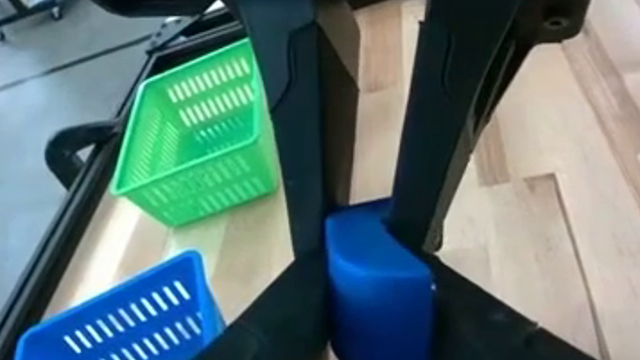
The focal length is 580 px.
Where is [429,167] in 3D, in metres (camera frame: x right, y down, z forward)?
(0.020, -0.002, 0.108)

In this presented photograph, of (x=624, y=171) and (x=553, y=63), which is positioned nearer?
(x=624, y=171)

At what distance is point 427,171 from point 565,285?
20.9 cm

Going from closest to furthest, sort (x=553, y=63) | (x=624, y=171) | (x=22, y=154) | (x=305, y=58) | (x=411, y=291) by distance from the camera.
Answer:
(x=411, y=291)
(x=305, y=58)
(x=624, y=171)
(x=553, y=63)
(x=22, y=154)

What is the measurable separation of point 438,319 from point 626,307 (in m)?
0.222

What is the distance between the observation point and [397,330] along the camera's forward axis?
0.084m

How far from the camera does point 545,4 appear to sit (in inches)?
4.76

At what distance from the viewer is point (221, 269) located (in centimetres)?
38.3

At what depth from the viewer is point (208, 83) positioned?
502mm

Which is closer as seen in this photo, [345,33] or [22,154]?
[345,33]

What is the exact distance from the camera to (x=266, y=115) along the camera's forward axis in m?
0.414

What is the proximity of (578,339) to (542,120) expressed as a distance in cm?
15.4

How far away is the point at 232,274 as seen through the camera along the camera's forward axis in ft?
1.232

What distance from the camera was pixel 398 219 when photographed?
0.109 m

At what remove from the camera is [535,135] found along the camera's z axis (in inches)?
14.27

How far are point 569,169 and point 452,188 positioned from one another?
0.813ft

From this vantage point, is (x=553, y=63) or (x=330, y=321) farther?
(x=553, y=63)

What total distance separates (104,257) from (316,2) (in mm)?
376

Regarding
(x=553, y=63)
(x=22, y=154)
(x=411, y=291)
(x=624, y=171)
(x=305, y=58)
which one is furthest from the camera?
(x=22, y=154)

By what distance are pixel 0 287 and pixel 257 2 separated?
7.449 feet

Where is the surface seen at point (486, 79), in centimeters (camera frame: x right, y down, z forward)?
(3.2, -1.9, 11.2)

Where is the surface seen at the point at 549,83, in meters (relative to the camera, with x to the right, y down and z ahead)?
(0.155, -0.065, 0.393)

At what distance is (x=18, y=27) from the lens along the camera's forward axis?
393.7 centimetres
